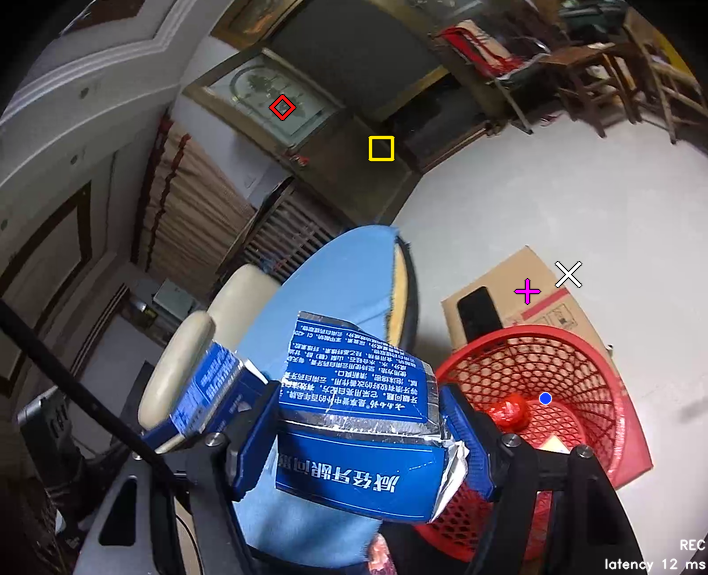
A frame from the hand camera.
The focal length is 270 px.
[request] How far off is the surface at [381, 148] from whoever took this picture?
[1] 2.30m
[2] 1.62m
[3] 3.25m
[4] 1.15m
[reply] [1] 2.30m
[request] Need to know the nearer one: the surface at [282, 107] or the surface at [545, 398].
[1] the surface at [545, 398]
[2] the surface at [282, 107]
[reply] [1] the surface at [545, 398]
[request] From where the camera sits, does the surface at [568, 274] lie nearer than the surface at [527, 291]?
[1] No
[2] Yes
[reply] [1] No
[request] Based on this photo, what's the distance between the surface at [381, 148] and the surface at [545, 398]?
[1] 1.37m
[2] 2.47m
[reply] [2] 2.47m
